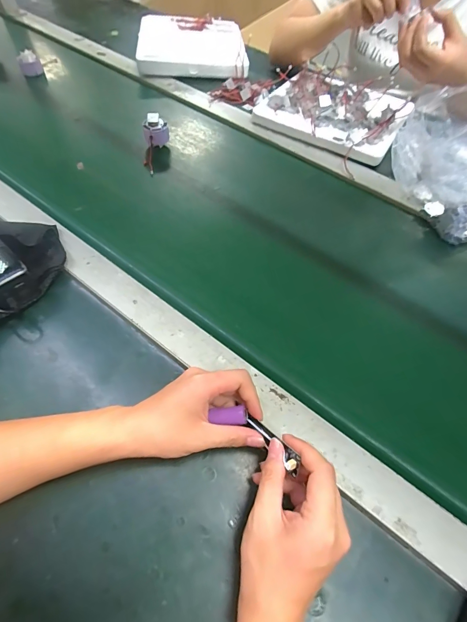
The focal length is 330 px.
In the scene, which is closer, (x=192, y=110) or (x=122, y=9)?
(x=192, y=110)

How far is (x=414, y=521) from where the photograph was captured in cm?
31.6

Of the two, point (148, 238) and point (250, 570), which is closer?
point (250, 570)

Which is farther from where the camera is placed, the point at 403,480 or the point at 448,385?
the point at 448,385

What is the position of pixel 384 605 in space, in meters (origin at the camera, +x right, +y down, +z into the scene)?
(0.135, 0.263, 0.294)

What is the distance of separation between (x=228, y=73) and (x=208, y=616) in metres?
0.923

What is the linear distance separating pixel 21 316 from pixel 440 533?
524mm

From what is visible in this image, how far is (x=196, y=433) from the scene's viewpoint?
30.5cm

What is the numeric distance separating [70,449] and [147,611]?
0.153m

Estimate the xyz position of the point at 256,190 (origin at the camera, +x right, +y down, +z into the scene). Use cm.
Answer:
(3.9, -20.5, 56.0)

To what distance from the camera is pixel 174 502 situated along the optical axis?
12.81 inches

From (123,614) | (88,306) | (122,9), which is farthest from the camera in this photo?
(122,9)

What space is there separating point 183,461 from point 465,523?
0.929 ft

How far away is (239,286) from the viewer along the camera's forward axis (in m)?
0.473

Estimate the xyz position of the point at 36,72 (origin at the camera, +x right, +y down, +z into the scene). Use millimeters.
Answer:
(-450, -544, 750)

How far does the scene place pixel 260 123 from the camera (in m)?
0.660

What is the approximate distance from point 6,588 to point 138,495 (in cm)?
12.6

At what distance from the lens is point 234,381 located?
0.315 meters

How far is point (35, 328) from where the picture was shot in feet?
1.378

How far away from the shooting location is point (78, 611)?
282 mm

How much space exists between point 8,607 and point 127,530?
10.6cm

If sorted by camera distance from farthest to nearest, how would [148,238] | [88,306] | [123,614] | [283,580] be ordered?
[148,238], [88,306], [123,614], [283,580]

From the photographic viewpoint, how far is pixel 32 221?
0.502m
